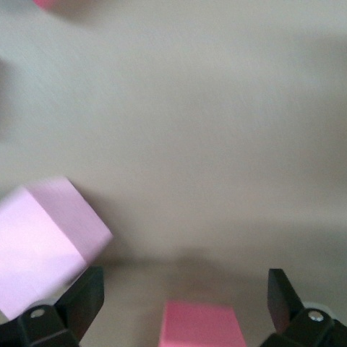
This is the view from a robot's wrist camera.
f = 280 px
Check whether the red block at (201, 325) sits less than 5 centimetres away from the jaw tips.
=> no
